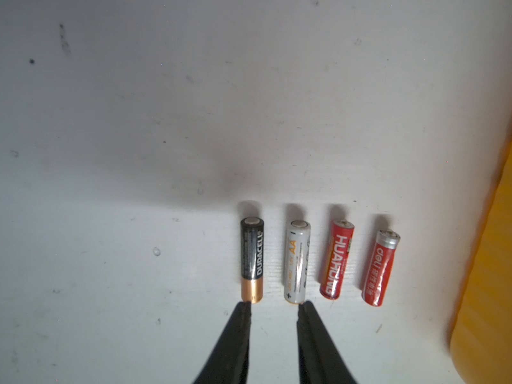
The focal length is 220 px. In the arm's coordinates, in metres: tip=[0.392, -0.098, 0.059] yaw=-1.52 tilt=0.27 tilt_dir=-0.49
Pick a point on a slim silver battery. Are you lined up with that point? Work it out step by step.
Slim silver battery: at (299, 228)
Where the gripper would land: (266, 255)
Offset right in the image ≈ 0.018 m
Offset up in the image ≈ 0.021 m
Image right, in the arm's axes = (cos(yaw), sin(yaw)) = (cos(-1.52), sin(-1.52)) = (0.051, -0.999)
Image up, in the arm's axes = (-sin(yaw), cos(yaw)) = (0.999, 0.051)
Move = offset right × image right + offset up × image up = 0.018 × (0.051, -0.999) + 0.021 × (0.999, 0.051) = (0.022, -0.017) m
Target = tip + move = (0.392, -0.098) + (0.022, -0.017) = (0.414, -0.115) m
Length of the move = √(0.022² + (-0.017)²) = 0.028 m
Lined up (within 0.02 m)? 0.028 ≥ 0.02, so no
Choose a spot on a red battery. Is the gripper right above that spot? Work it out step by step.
Red battery: at (341, 229)
Where the gripper would land: (266, 255)
Offset right in the image ≈ 0.043 m
Offset up in the image ≈ 0.020 m
Image right, in the arm's axes = (cos(yaw), sin(yaw)) = (cos(-1.52), sin(-1.52)) = (0.051, -0.999)
Image up, in the arm's axes = (-sin(yaw), cos(yaw)) = (0.999, 0.051)
Move = offset right × image right + offset up × image up = 0.043 × (0.051, -0.999) + 0.020 × (0.999, 0.051) = (0.022, -0.042) m
Target = tip + move = (0.392, -0.098) + (0.022, -0.042) = (0.414, -0.140) m
Length of the move = √(0.022² + (-0.042)²) = 0.047 m
Lined up (within 0.02 m)? 0.047 ≥ 0.02, so no
